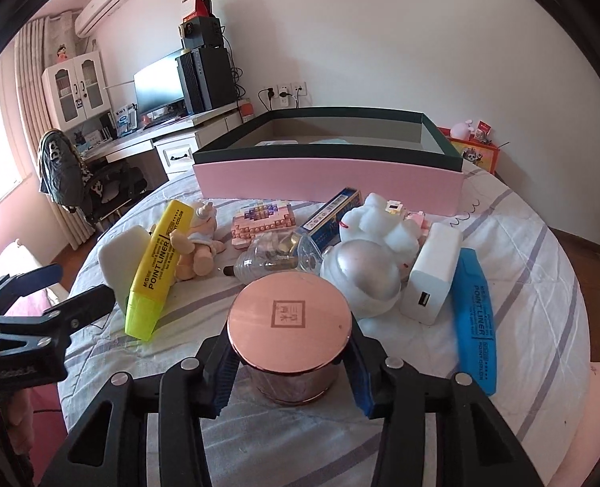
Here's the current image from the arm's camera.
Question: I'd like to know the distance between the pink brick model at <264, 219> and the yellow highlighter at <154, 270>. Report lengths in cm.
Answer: 8.7

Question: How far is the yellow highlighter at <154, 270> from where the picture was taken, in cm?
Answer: 14.0

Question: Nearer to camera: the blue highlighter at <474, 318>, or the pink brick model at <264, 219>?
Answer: blue highlighter

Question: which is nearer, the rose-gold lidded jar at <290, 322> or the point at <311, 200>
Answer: rose-gold lidded jar at <290, 322>

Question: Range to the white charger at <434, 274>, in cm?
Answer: 10.6

